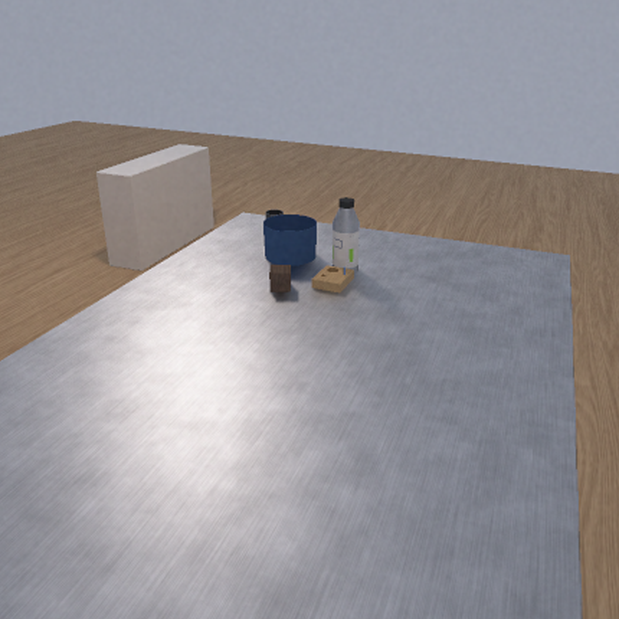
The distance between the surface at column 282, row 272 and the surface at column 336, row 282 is 99 millimetres.
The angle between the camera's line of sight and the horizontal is 27°.
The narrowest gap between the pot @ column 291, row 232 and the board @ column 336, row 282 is 64 millimetres.
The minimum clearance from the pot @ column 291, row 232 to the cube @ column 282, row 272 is 85 millimetres.
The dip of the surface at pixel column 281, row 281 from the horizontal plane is 89°.
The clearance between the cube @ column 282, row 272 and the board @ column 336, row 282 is 38 millimetres.
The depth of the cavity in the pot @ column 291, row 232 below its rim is 69 millimetres.
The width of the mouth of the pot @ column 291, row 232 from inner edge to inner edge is 108 millimetres.
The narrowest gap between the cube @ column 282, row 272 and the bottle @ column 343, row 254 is 98 millimetres.
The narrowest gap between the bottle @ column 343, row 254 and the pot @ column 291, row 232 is 53 millimetres.
